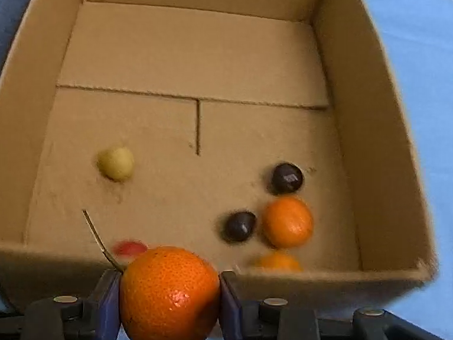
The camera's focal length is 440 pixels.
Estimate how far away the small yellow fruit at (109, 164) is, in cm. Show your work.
True span ≈ 3.1 cm
Edge pixels: (95, 164), (134, 164)
Span in the image = 134 − 95 = 39 px
Distance from the camera = focal length × true span / span in the image = 440 × 3.1 / 39 = 35.0 cm
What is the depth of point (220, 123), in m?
0.39
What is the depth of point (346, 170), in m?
0.37
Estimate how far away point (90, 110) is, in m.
0.39
